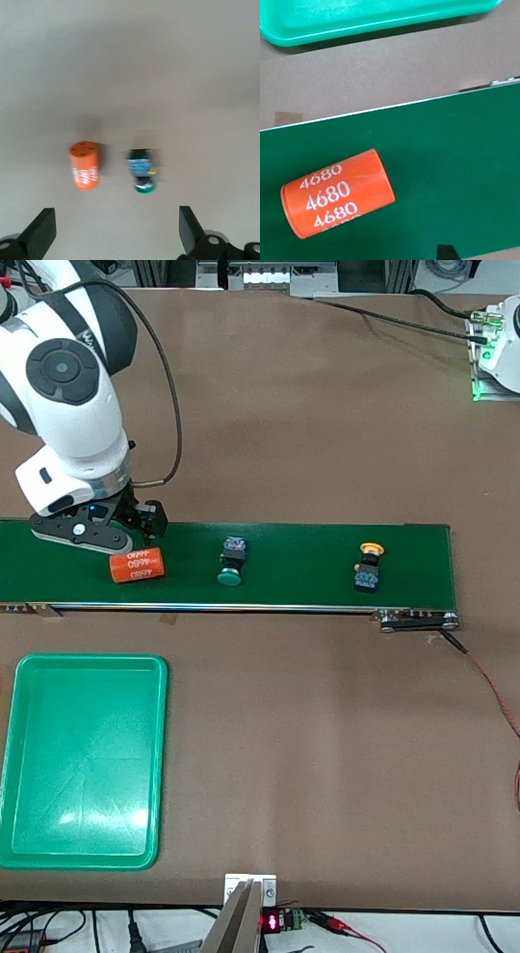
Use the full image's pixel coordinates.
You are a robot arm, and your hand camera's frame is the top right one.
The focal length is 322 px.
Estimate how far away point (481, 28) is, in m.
0.34
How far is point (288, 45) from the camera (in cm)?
30.9
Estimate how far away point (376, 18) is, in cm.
31.9
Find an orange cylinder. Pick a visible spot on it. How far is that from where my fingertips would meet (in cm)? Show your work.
Where the fingertips would meet: at (345, 253), depth ≈ 16.4 cm
Orange cylinder: at (338, 193), depth ≈ 21.8 cm
Ahead = object depth - fingertip depth = 21.8 - 16.4 = 5.4 cm
Right of the fingertips ≈ -0.8 cm
Down from the fingertips ≈ -2.1 cm
Straight-line distance = √(ahead² + right² + down²) = √(5.4² + (-0.8)² + (-2.1)²) = 5.8 cm
